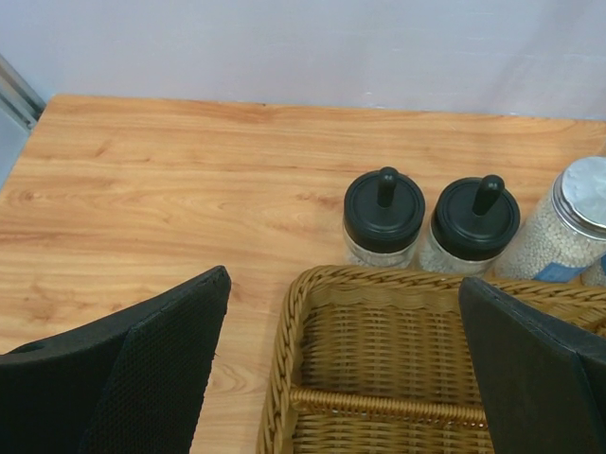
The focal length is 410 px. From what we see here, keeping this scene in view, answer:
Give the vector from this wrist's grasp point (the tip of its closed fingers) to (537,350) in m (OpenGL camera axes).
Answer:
(0.039, -0.008, 0.062)

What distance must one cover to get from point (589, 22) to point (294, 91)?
30.6 centimetres

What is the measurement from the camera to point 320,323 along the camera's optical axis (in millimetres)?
366

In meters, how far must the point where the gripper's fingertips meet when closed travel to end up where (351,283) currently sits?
0.19

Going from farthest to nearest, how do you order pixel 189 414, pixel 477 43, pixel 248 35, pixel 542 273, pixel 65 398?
pixel 248 35, pixel 477 43, pixel 542 273, pixel 189 414, pixel 65 398

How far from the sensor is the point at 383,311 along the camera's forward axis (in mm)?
367

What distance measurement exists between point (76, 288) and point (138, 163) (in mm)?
152

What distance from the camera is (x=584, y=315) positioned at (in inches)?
12.46

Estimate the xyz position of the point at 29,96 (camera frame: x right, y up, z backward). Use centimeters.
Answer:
(-34.5, 16.6, -55.2)

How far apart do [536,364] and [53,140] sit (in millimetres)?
569

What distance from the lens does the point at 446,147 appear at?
453 mm

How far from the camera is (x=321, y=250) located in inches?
16.20

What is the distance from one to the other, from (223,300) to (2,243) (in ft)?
1.36

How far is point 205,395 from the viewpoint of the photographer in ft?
1.18

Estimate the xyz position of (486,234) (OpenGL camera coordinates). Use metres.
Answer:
(0.132, -0.005, -0.282)

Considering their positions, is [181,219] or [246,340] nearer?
[246,340]

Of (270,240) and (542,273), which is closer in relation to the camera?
(542,273)

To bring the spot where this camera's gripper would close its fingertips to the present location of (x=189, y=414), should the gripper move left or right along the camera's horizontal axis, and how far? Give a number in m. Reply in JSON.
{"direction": "left", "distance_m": 0.047}

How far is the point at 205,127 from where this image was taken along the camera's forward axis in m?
0.50

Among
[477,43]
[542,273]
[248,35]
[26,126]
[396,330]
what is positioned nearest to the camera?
[542,273]

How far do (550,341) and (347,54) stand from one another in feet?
1.32

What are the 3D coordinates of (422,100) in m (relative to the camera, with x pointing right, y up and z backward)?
(0.140, 0.148, -0.467)

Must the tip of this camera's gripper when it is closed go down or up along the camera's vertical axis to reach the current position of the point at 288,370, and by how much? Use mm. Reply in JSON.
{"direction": "down", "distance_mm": 86}

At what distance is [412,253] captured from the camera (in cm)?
32.6

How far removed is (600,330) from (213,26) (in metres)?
0.46

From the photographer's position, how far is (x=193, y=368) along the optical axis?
12.2cm

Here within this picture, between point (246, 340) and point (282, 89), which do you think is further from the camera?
point (282, 89)
